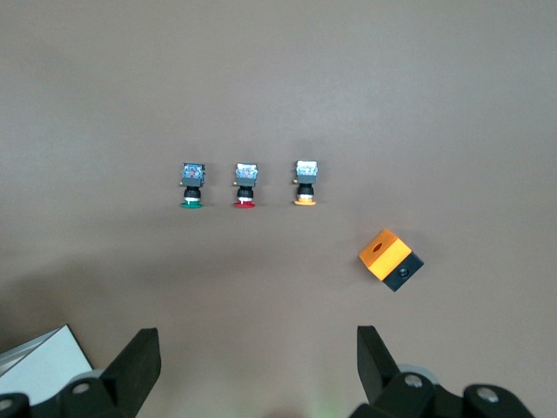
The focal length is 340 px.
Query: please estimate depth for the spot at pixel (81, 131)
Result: Approximately 60.1 cm
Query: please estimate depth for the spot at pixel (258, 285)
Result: Approximately 65.5 cm
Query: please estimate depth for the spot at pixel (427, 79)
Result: Approximately 58.3 cm
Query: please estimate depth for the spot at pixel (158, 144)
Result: Approximately 60.5 cm
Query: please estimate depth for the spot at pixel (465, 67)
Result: Approximately 57.9 cm
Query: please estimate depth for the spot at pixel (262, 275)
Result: Approximately 65.1 cm
